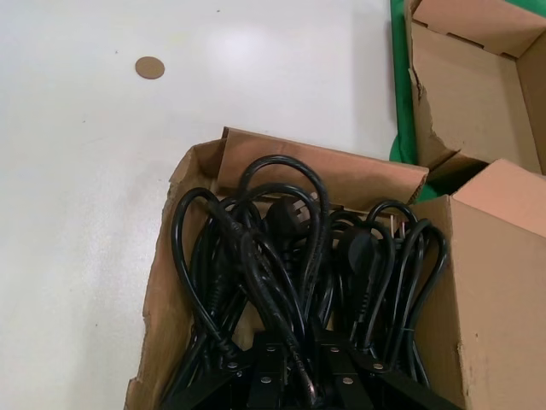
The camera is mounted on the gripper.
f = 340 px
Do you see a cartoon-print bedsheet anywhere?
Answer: no
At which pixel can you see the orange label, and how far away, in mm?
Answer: There isn't an orange label in this view.
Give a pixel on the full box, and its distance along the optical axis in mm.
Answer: <163, 283>, 213 millimeters
